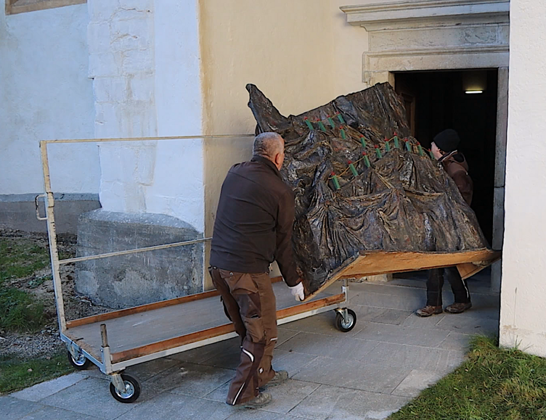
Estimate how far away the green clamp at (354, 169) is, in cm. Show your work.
Endpoints: (349, 161), (356, 176)
Actual size ≈ 12.9 cm
Size in the image = √((356 - 349)² + (176 - 161)²) = 17 px
Focal length ≈ 610 px
Depth = focal length × actual size / size in the image = 610 × 12.9 / 17 = 462.9 cm
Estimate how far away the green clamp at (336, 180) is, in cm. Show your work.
Endpoints: (333, 173), (338, 189)
Actual size ≈ 12.6 cm
Size in the image = √((338 - 333)² + (189 - 173)²) = 17 px
Depth = focal length × actual size / size in the image = 610 × 12.6 / 17 = 452.1 cm
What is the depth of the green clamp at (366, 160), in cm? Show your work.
Endpoints: (363, 151), (368, 167)
Actual size ≈ 13.4 cm
Size in the image = √((368 - 363)² + (167 - 151)²) = 17 px
Depth = focal length × actual size / size in the image = 610 × 13.4 / 17 = 480.8 cm
